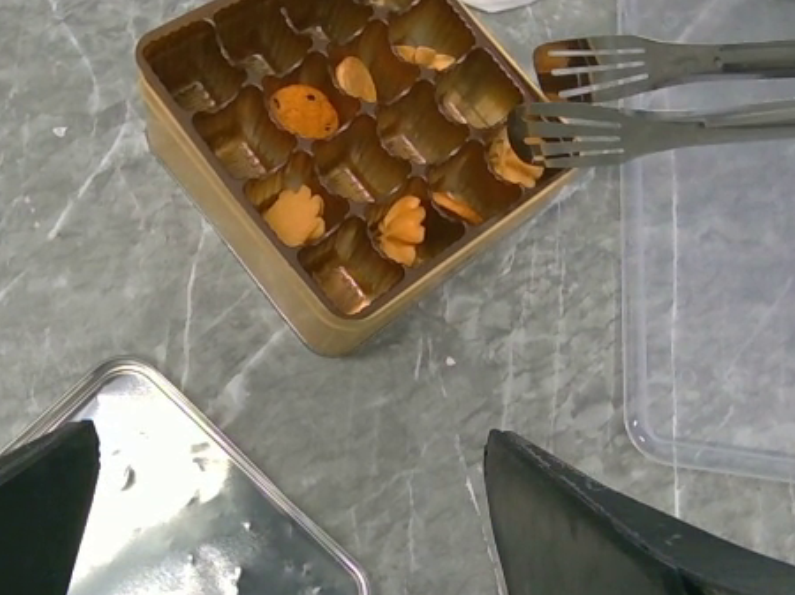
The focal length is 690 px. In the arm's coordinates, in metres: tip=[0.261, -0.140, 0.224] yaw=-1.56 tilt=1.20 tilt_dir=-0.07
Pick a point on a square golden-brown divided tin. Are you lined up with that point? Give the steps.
Square golden-brown divided tin: at (329, 99)
Spot straight below the gripper: (229, 524)
Gap right in the image ~ 0.040 m
Gap up in the image ~ 0.225 m
Image right, in the arm's axes = (cos(yaw), sin(yaw)) = (cos(-1.56), sin(-1.56)) = (0.011, -1.000)
Image up, in the arm's axes = (-sin(yaw), cos(yaw)) = (1.000, 0.011)
Move = gap right * image right + gap up * image up = 0.040 * (0.011, -1.000) + 0.225 * (1.000, 0.011) = (0.225, -0.038) m
Target = tip + move = (0.261, -0.140) + (0.225, -0.038) = (0.486, -0.178) m
Distance to move = sqrt(0.225**2 + (-0.038)**2) = 0.228 m
Lined up (within 0.02 m)? 0.228 >= 0.02, so no
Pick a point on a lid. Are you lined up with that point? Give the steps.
Lid: at (753, 242)
Spot straight below the gripper: (229, 524)
Gap right in the image ~ 0.330 m
Gap up in the image ~ 0.185 m
Image right, in the arm's axes = (cos(yaw), sin(yaw)) = (cos(-1.56), sin(-1.56)) = (0.011, -1.000)
Image up, in the arm's axes = (-sin(yaw), cos(yaw)) = (1.000, 0.011)
Move = gap right * image right + gap up * image up = 0.330 * (0.011, -1.000) + 0.185 * (1.000, 0.011) = (0.189, -0.328) m
Target = tip + move = (0.261, -0.140) + (0.189, -0.328) = (0.450, -0.468) m
Distance to move = sqrt(0.189**2 + (-0.328)**2) = 0.379 m
Lined up (within 0.02 m)? 0.379 >= 0.02, so no
